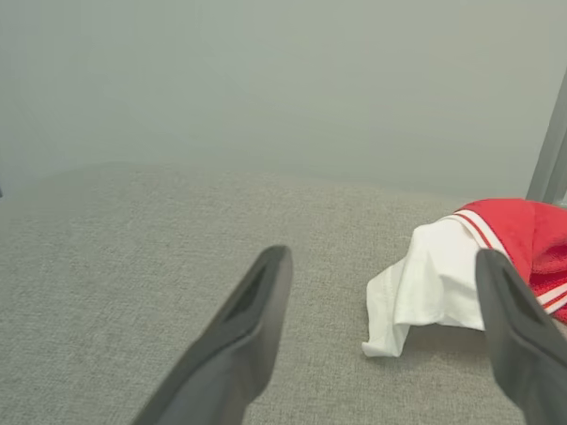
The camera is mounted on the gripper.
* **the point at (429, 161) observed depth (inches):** 29
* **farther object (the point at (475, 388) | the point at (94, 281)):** point at (94, 281)
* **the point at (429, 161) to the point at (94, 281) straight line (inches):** 23
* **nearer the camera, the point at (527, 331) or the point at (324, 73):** point at (527, 331)
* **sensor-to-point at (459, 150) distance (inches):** 29
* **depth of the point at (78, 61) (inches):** 31
